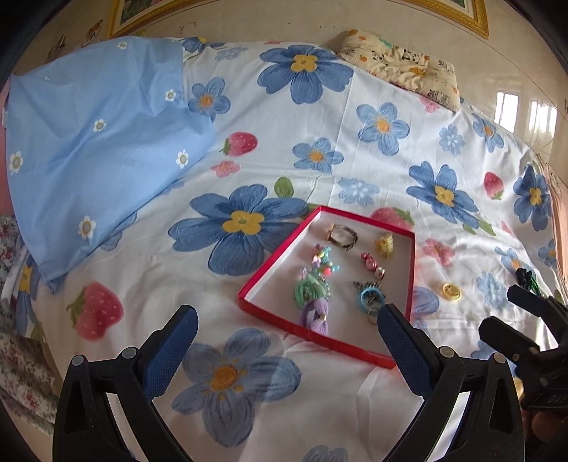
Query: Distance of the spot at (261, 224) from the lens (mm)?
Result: 430 millimeters
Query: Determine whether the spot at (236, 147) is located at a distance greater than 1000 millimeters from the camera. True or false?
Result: false
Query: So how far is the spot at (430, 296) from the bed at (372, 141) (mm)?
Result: 476 millimeters
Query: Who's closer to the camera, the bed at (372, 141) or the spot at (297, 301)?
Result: the spot at (297, 301)
